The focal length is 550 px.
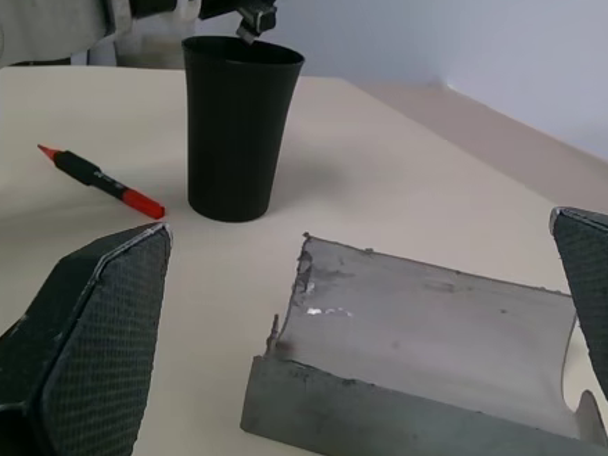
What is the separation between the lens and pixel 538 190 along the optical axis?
54.5 centimetres

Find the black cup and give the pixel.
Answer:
[236, 122]

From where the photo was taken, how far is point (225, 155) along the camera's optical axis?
360 millimetres

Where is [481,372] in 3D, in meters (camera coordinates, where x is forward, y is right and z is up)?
(0.290, 0.094, -0.076)

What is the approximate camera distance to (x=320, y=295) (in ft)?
1.00

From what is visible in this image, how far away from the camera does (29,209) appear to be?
360 mm

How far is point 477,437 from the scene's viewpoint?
0.22 m

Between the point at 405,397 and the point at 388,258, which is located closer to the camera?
the point at 405,397

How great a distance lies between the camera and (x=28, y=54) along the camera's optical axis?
26.7cm

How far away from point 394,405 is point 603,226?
0.500 ft

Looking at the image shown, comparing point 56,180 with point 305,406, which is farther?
point 56,180

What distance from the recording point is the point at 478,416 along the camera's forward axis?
217mm

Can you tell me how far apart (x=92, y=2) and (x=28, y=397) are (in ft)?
0.86

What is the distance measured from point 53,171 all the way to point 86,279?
0.38 metres

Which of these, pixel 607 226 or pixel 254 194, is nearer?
pixel 607 226

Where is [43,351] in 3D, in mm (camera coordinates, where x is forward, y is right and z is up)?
(61, -29, -14)

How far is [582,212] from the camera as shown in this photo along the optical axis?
0.299ft

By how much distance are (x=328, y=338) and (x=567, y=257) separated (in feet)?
0.69
